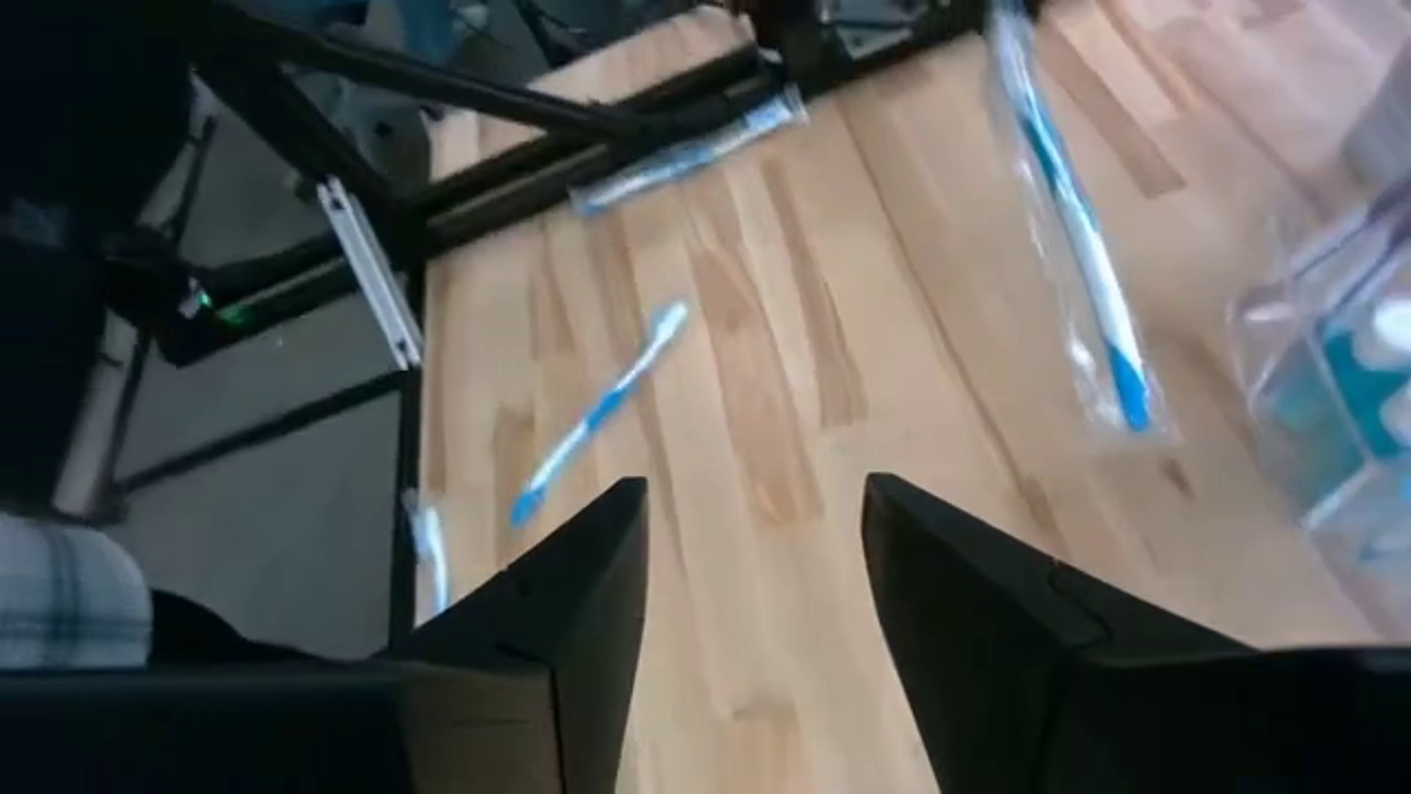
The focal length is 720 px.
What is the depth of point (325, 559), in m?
1.599
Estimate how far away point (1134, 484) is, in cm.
35.9
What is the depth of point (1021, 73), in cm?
25.0
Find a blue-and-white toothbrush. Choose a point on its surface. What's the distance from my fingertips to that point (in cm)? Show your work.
Where the fingertips would meet: pixel (771, 514), depth ≈ 10.9 cm
Blue-and-white toothbrush: pixel (669, 320), depth ≈ 50.2 cm
Forward = object depth - fingertip depth = 50.2 - 10.9 = 39.3 cm
Right of the fingertips ≈ -3.3 cm
Down from the fingertips ≈ -6.8 cm
Total distance = √(forward² + right² + down²) = √(39.3² + (-3.3)² + (-6.8)²) = 40.0 cm
